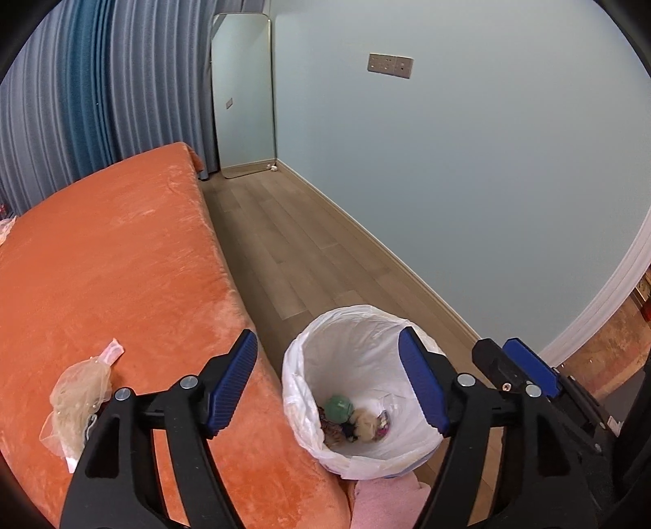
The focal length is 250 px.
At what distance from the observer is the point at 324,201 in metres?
1.557

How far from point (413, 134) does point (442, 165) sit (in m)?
0.178

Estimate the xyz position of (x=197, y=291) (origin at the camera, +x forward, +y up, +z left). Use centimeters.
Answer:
(43.0, -5.2, 24.3)

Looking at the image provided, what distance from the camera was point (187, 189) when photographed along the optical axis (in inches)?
28.60

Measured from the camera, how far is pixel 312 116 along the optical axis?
1.373 metres

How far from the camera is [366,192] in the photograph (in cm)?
122.6

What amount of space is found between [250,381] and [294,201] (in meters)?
1.434

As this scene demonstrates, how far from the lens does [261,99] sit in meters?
1.673

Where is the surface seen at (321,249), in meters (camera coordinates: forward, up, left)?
(1.293, 0.076, 0.022)

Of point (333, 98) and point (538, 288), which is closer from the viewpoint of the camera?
point (538, 288)

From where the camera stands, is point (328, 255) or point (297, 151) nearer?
point (328, 255)

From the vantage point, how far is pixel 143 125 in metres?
1.250

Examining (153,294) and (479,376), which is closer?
(153,294)

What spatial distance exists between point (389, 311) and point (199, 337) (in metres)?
0.837

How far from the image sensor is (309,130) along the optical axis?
4.794 ft

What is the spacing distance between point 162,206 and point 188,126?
4.280ft

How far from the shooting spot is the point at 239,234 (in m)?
1.332

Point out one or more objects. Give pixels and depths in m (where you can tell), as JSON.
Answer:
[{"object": "orange bed", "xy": [114, 252], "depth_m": 0.481}, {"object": "green ball", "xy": [339, 406], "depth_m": 0.447}, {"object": "pink cloth", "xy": [387, 501]}, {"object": "white bag", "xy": [358, 326], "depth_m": 0.404}, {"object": "beige scrunchie", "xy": [364, 423], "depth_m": 0.422}, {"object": "mirror", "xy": [244, 94]}]
